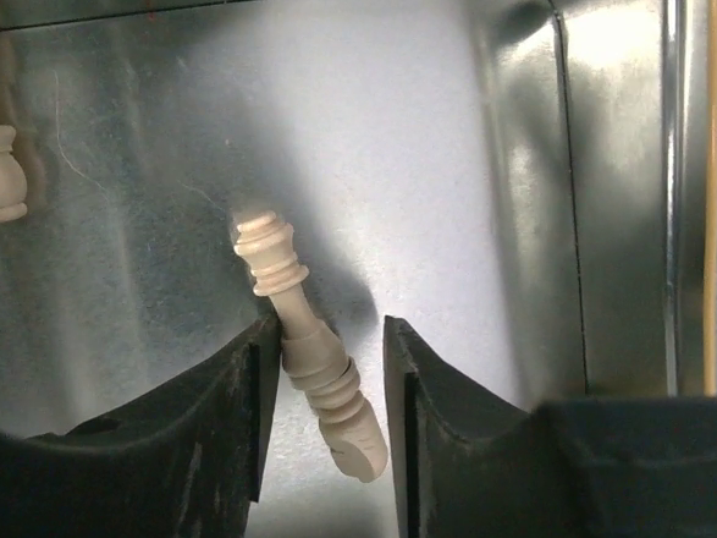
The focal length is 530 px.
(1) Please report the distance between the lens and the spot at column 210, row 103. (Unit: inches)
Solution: 5.4 inches.
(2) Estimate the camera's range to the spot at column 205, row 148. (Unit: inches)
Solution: 5.5 inches.
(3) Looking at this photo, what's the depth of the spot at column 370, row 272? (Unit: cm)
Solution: 16.1 centimeters.
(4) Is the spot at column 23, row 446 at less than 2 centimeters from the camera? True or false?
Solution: False.
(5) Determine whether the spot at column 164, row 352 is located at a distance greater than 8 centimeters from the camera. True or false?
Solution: True.
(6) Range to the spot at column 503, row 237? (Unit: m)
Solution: 0.171 meters.
